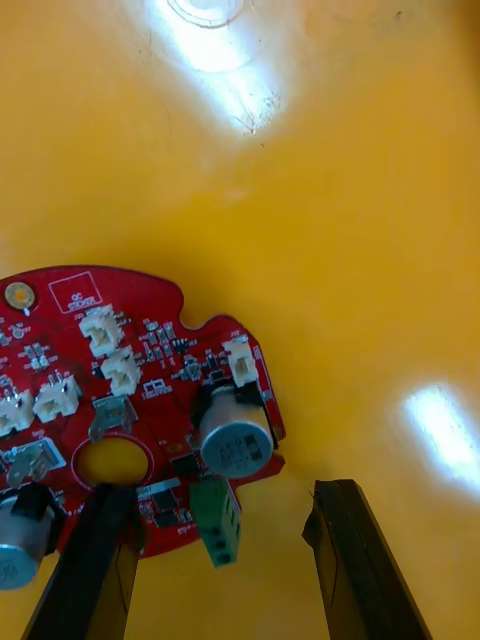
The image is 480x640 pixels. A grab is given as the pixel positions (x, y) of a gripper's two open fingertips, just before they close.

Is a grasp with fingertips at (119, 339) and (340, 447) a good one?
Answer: Yes

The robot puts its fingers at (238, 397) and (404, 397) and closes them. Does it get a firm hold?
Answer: No

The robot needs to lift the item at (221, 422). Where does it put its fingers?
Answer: [[173, 364], [299, 434]]

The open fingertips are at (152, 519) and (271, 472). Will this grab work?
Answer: Yes

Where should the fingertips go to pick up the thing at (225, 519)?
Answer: [[164, 523], [273, 492]]

